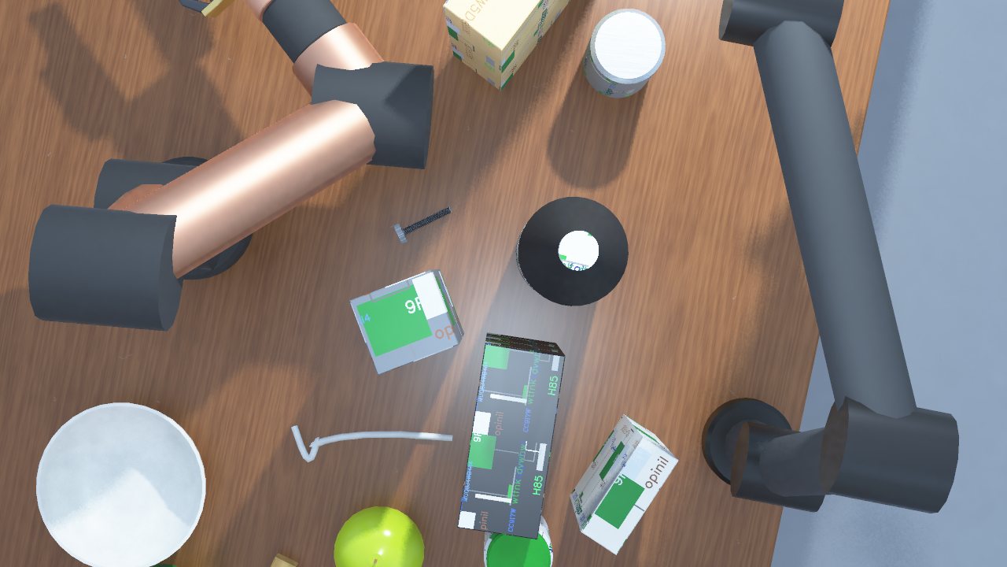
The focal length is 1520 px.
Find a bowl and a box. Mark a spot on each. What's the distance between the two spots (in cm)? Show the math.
Bowl: at (120, 486), depth ≈ 145.1 cm
Box: at (621, 483), depth ≈ 125.8 cm
Offset across the image ≈ 46.4 cm
Depth offset = 145.1 - 125.8 = 19.3 cm
Total distance = √(offset across the image² + depth offset²) = √(46.4² + 19.3²) = 50.3 cm
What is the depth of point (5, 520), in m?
1.455
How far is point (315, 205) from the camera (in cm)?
145.2
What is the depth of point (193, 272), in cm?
141.7
